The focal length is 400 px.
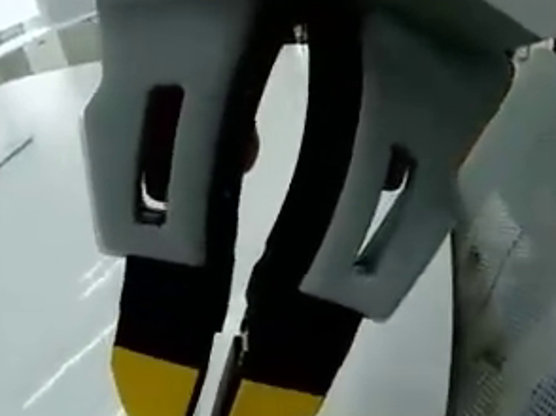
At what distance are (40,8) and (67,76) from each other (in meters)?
4.125

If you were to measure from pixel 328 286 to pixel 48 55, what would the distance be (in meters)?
3.745

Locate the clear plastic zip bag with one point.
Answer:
(210, 401)

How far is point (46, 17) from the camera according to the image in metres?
3.791

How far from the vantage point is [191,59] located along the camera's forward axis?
6.8 cm

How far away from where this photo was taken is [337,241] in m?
0.080

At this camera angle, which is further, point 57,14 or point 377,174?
point 57,14

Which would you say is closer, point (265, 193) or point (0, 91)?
point (265, 193)

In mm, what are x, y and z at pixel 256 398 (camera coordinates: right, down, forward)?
(-4, 45, 89)

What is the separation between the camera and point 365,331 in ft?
0.775

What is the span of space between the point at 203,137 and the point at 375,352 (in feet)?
0.631

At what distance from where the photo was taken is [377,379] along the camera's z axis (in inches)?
8.26

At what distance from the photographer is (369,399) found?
19.9 centimetres

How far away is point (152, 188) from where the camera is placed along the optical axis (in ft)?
0.260

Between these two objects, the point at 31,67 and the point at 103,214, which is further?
the point at 31,67

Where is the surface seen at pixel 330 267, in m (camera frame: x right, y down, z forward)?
(0.011, 0.012, 0.082)

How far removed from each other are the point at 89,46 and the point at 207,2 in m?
4.268

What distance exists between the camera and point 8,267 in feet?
0.980
